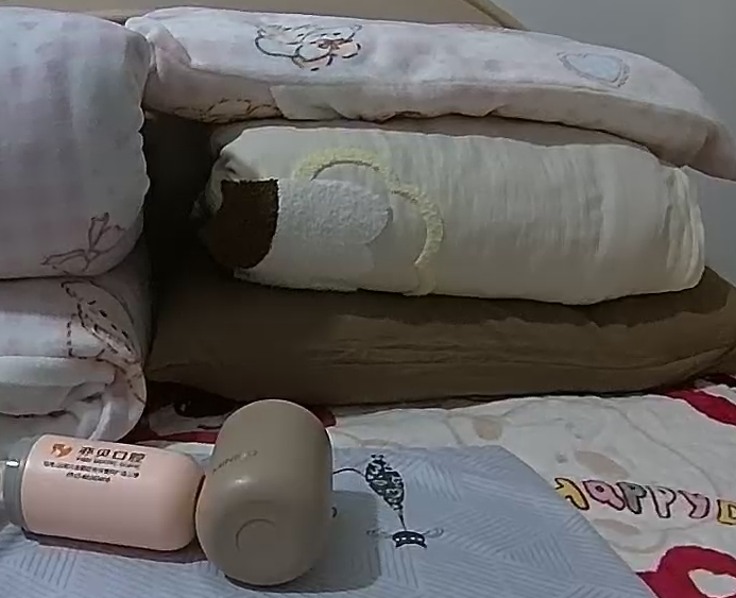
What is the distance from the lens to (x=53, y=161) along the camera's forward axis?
0.506 metres

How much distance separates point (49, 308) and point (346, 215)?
250 mm

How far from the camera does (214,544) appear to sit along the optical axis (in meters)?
0.398

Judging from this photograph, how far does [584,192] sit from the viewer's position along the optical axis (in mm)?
716

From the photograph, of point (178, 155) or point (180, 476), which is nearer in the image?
point (180, 476)

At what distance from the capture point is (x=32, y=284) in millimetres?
557

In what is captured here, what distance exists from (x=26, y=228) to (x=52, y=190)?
0.034 meters

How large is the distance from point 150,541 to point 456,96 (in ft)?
1.547

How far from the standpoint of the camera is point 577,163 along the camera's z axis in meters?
0.724

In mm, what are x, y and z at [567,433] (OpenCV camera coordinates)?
(180, 112, 684)

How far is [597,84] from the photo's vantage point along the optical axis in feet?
2.383

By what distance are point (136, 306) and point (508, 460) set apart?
13.55 inches

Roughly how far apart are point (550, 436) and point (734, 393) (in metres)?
0.267

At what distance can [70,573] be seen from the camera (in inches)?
15.99

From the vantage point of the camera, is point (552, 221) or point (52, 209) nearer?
point (52, 209)

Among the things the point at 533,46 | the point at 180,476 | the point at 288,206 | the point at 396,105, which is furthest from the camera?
the point at 533,46

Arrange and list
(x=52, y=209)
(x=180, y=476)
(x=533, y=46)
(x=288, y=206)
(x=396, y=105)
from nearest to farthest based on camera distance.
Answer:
1. (x=180, y=476)
2. (x=52, y=209)
3. (x=288, y=206)
4. (x=396, y=105)
5. (x=533, y=46)

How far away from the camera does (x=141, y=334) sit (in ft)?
2.152

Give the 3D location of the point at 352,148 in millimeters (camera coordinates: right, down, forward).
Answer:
(-10, -128, 669)

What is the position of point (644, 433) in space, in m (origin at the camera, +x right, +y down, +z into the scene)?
(0.259, 0.112, 0.697)

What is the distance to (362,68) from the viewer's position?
26.68 inches

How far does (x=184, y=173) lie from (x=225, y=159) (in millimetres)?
71

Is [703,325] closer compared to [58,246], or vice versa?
[58,246]
